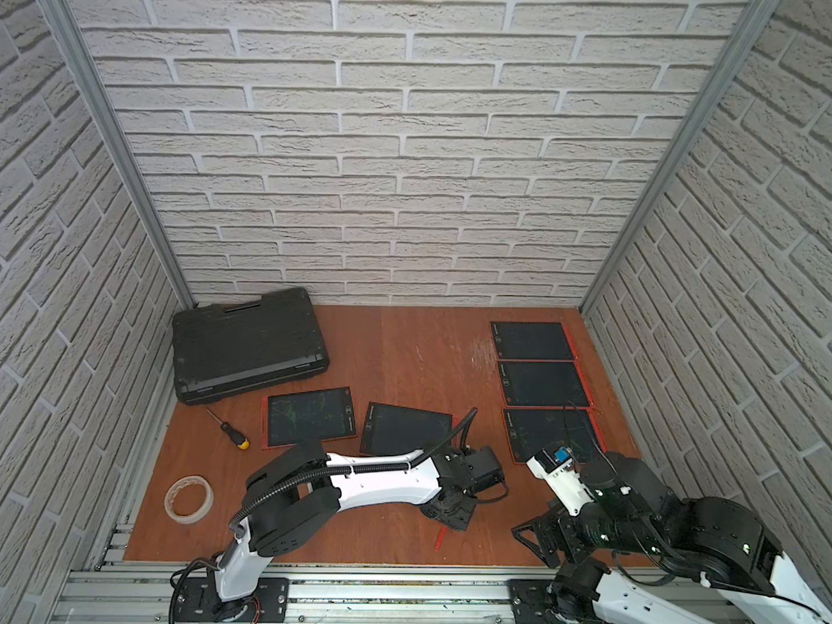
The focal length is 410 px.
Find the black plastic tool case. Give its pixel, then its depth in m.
(276, 337), 1.078 m
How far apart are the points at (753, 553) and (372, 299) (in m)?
0.982
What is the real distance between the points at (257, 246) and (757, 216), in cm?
105.0
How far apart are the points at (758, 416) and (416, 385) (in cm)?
65.0
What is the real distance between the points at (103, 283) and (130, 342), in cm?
15.9
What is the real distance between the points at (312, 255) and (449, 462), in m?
0.721
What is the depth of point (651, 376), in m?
0.984
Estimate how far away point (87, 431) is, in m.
0.818
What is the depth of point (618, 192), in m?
0.986
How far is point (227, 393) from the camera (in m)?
0.996
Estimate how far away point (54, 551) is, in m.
0.739
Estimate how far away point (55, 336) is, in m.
0.725
